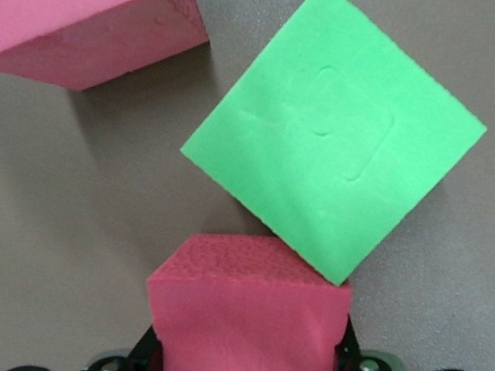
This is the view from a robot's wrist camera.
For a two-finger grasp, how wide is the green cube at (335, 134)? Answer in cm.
6 cm

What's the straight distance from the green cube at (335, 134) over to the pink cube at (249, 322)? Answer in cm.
6 cm

